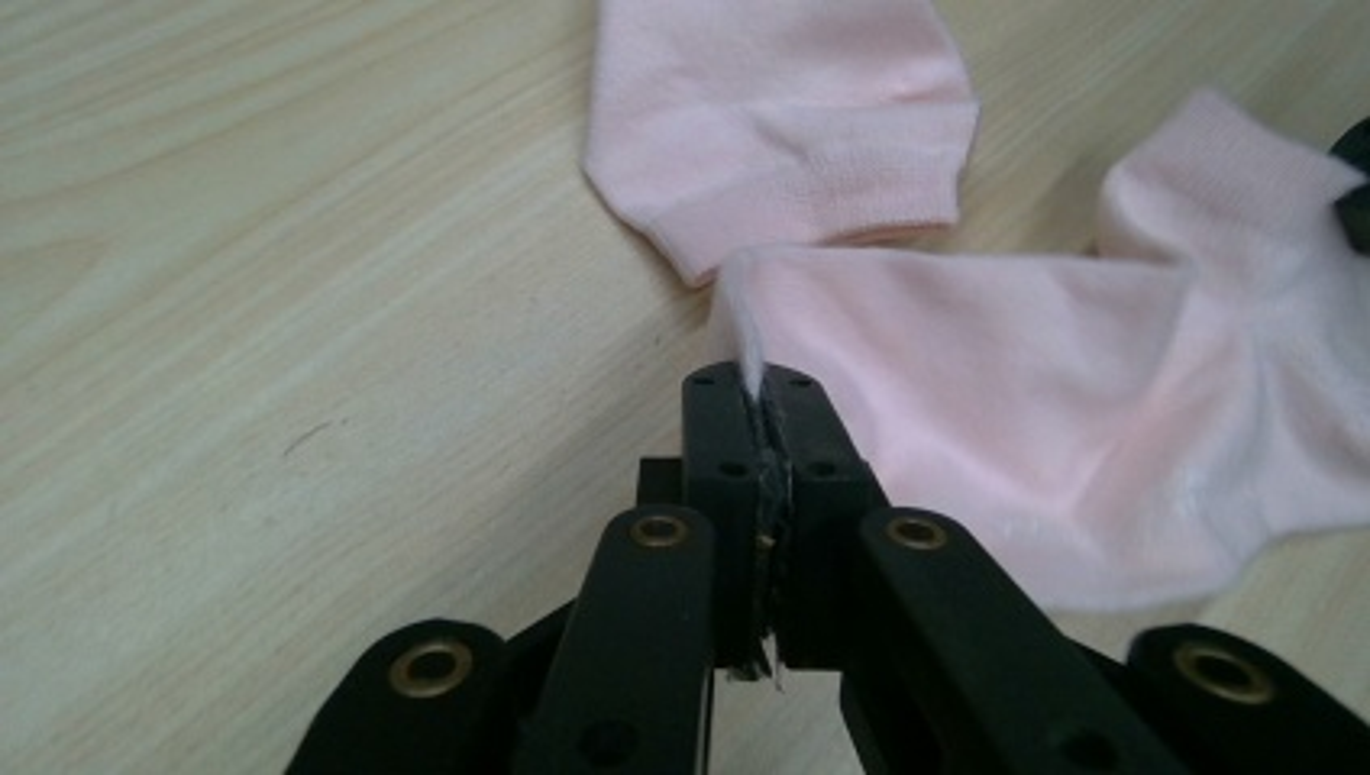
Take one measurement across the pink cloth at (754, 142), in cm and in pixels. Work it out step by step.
True span ~ 8.2 cm
Edge pixels: (589, 142), (967, 142)
Span in pixels = 967 - 589 = 378 px
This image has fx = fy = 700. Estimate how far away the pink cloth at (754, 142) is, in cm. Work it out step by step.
Depth = focal length * true span / span in pixels = 700 * 8.2 / 378 = 15.2 cm
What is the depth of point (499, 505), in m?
0.13
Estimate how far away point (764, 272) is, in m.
0.12
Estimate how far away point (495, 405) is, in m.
0.13
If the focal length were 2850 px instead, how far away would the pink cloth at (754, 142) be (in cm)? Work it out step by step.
Depth = focal length * true span / span in pixels = 2850 * 8.2 / 378 = 61.8 cm
